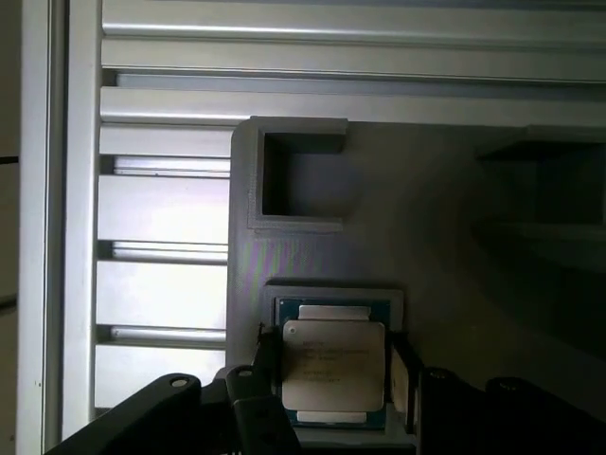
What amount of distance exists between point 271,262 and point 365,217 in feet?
0.150

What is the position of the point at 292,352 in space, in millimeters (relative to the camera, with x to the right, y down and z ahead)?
(-5, 49, 154)

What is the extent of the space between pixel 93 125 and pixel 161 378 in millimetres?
126

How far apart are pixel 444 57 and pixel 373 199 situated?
0.239 feet

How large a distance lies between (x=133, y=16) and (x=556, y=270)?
222mm

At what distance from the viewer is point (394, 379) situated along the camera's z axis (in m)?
0.144

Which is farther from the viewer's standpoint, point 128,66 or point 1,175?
point 1,175

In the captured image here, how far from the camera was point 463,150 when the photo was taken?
164mm

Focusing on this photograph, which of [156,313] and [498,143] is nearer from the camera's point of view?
[498,143]

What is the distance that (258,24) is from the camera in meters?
0.169

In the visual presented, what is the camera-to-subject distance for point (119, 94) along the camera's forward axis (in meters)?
0.170

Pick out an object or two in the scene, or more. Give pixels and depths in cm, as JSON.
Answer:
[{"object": "fixture tray", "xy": [445, 217], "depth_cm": 16.4}, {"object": "cpu", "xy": [333, 360], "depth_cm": 15.4}]

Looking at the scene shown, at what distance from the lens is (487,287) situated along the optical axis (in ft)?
0.540

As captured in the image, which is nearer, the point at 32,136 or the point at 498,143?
the point at 498,143

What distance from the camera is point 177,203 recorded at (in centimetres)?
17.2

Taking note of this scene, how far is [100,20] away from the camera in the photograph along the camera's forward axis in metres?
0.170

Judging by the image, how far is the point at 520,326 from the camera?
165mm

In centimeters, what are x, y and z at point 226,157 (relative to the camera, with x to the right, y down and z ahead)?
(-3.5, -3.4, 17.2)
